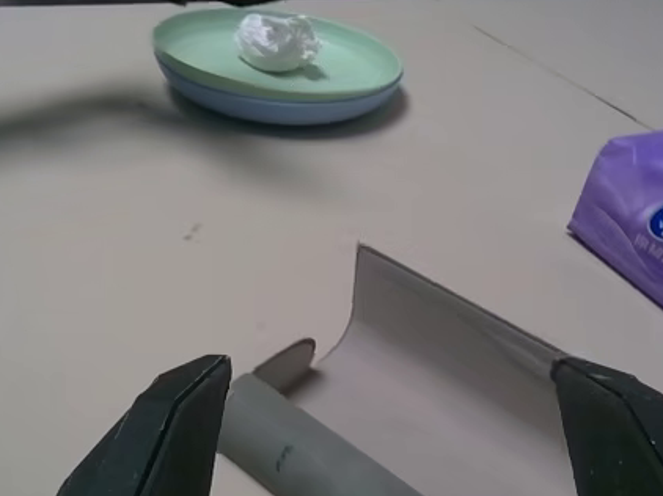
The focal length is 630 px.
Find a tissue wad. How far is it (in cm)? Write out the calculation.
Position in the image: (274, 41)
Endpoints: (238, 43), (318, 43)
Size in the image = 318 − 238 = 80 px
Physical size ≈ 6.0 cm
Depth = focal length × physical size ÷ size in the image = 630 × 6.0 ÷ 80 = 47.2 cm
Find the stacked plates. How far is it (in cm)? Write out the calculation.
Position in the image: (277, 72)
Endpoints: (156, 55), (399, 82)
Size in the image = √((399 − 156)² + (82 − 55)²) = 244 px
Physical size ≈ 16.9 cm
Depth = focal length × physical size ÷ size in the image = 630 × 16.9 ÷ 244 = 43.6 cm
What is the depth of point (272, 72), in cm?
47.3
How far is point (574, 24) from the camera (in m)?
0.724
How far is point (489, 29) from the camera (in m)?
0.671
